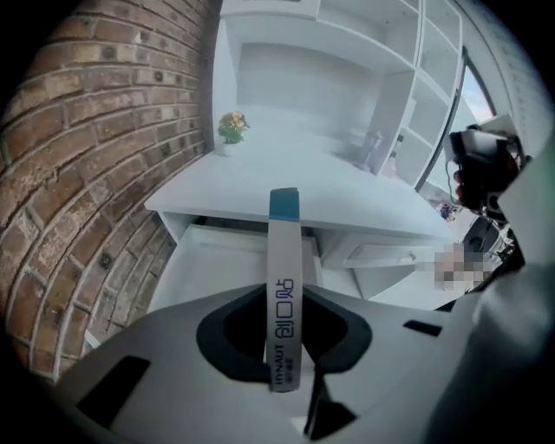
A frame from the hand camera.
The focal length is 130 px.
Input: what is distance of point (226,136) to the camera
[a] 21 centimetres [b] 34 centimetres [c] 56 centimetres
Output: [b]
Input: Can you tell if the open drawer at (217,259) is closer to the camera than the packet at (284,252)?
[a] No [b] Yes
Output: [a]
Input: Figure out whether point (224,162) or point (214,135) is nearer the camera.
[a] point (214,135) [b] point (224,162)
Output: [b]
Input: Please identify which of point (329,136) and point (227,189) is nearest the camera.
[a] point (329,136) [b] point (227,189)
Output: [b]
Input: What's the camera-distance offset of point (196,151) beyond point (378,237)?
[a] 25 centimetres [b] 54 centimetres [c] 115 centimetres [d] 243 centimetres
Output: [a]
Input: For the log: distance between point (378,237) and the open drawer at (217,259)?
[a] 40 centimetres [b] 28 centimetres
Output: [a]
